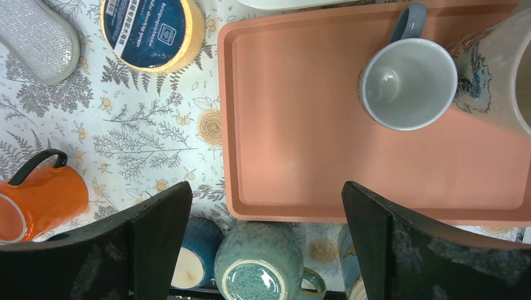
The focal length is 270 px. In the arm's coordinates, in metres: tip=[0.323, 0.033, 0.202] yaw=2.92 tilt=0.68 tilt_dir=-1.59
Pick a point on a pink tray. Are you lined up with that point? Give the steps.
Pink tray: pixel (305, 143)
Where the gripper would land if it went straight down: (291, 137)
Gap right in the picture ~ 0.016 m
Gap up in the picture ~ -0.007 m
Picture right, in the arm's axes = (cos(yaw), sin(yaw)) = (cos(2.92), sin(2.92)) = (-0.976, 0.220)
Picture up, in the arm's axes = (-sin(yaw), cos(yaw)) = (-0.220, -0.976)
Move = gap right * picture right + gap up * picture up = 0.016 * (-0.976, 0.220) + (-0.007) * (-0.220, -0.976) = (-0.014, 0.010) m
Target = tip + move = (0.323, 0.033) + (-0.014, 0.010) = (0.309, 0.043) m
Distance to move = sqrt((-0.014)**2 + 0.010**2) = 0.017 m
Lined up (within 0.02 m)? 0.017 < 0.02, so yes
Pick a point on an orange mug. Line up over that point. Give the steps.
Orange mug: pixel (45, 194)
Where the gripper would land if it went straight down: (291, 137)
Gap right in the picture ~ -0.313 m
Gap up in the picture ~ -0.073 m
Picture right, in the arm's axes = (cos(yaw), sin(yaw)) = (cos(2.92), sin(2.92)) = (-0.976, 0.220)
Picture up, in the arm's axes = (-sin(yaw), cos(yaw)) = (-0.220, -0.976)
Move = gap right * picture right + gap up * picture up = -0.313 * (-0.976, 0.220) + (-0.073) * (-0.220, -0.976) = (0.322, 0.002) m
Target = tip + move = (0.323, 0.033) + (0.322, 0.002) = (0.645, 0.035) m
Distance to move = sqrt(0.322**2 + 0.002**2) = 0.322 m
Lined up already (within 0.02 m)? 0.322 >= 0.02, so no
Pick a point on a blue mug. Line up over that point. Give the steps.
Blue mug: pixel (203, 234)
Where the gripper would land if it went straight down: (291, 137)
Gap right in the picture ~ -0.111 m
Gap up in the picture ~ -0.127 m
Picture right, in the arm's axes = (cos(yaw), sin(yaw)) = (cos(2.92), sin(2.92)) = (-0.976, 0.220)
Picture up, in the arm's axes = (-sin(yaw), cos(yaw)) = (-0.220, -0.976)
Move = gap right * picture right + gap up * picture up = -0.111 * (-0.976, 0.220) + (-0.127) * (-0.220, -0.976) = (0.136, 0.100) m
Target = tip + move = (0.323, 0.033) + (0.136, 0.100) = (0.459, 0.133) m
Distance to move = sqrt(0.136**2 + 0.100**2) = 0.169 m
Lined up already (within 0.02 m)? 0.169 >= 0.02, so no
